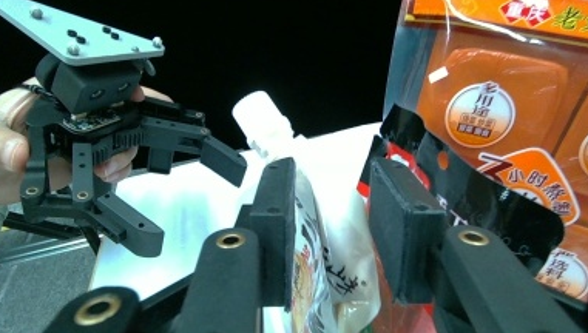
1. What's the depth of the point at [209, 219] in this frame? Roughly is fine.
That's 32 centimeters.
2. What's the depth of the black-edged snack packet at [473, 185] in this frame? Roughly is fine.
That's 13 centimeters.
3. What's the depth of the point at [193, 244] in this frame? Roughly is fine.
That's 30 centimeters.
